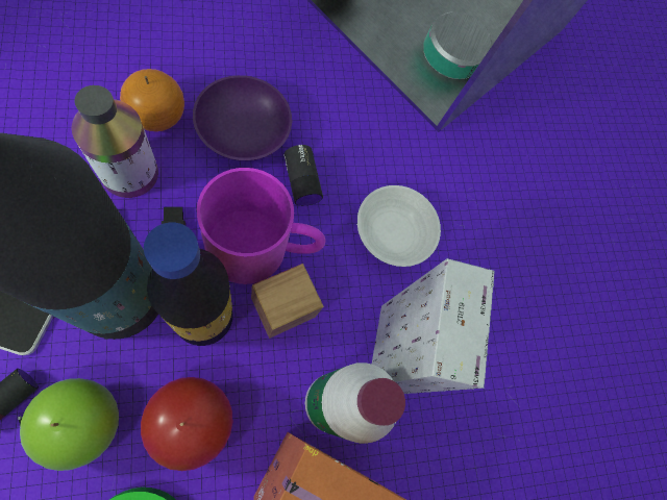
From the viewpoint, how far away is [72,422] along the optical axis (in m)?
0.383

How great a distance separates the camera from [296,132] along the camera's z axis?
1.893 feet

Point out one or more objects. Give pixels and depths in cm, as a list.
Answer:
- bowl (398, 225): 55.8 cm
- mug (250, 224): 52.7 cm
- bottle (114, 143): 42.5 cm

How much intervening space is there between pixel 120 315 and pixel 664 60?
831 mm

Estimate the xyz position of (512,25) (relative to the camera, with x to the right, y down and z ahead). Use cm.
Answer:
(16.6, -20.8, 44.2)

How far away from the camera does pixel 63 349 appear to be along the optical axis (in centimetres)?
45.9

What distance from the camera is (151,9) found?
23.40 inches

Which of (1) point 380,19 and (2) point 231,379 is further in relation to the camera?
(1) point 380,19

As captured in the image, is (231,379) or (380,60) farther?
(380,60)

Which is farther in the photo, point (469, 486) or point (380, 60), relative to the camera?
point (380, 60)

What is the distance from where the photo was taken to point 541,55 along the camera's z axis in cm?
68.6

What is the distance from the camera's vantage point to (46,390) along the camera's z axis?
40.0cm

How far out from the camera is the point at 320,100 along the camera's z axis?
597 mm

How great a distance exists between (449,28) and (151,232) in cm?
50.6

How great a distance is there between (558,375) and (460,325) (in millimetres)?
272

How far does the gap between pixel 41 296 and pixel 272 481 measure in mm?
224

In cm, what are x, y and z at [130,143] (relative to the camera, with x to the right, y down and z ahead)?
(-18.5, -9.7, 43.5)

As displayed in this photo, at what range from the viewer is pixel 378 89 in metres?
0.618
